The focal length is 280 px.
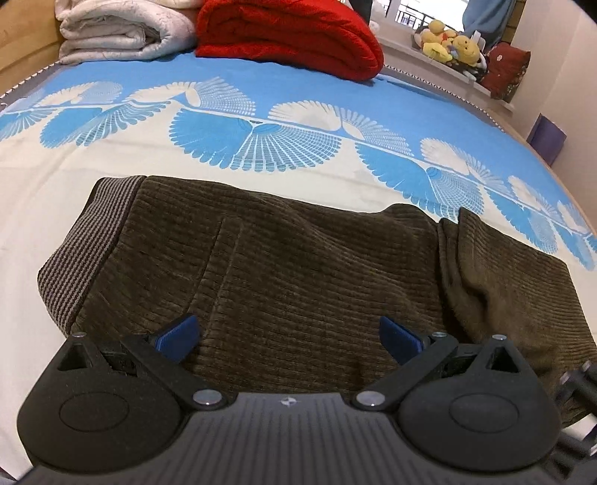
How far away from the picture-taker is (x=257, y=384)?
15.8 centimetres

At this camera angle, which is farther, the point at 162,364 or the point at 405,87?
the point at 405,87

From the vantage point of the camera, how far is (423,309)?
0.236 meters

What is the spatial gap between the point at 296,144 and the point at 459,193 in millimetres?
301

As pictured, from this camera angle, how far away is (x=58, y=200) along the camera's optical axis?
241 mm

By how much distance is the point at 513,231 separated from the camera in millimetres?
399

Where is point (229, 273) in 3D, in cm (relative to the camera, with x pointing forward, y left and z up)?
(20.0, 4.6, -1.8)

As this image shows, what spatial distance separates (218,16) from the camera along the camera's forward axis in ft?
1.843

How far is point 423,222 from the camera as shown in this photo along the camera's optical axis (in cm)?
28.7

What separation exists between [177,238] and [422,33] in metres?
1.657

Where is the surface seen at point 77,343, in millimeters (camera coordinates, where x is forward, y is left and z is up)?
(75, 78, -34)

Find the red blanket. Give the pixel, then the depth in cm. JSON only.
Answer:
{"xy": [291, 37], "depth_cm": 63.5}

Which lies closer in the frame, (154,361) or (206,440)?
(206,440)

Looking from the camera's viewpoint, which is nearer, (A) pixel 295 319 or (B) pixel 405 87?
(A) pixel 295 319

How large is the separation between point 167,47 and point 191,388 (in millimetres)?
902

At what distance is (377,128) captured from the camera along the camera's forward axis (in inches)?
20.33

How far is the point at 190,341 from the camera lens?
133 millimetres

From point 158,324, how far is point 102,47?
99.0 cm
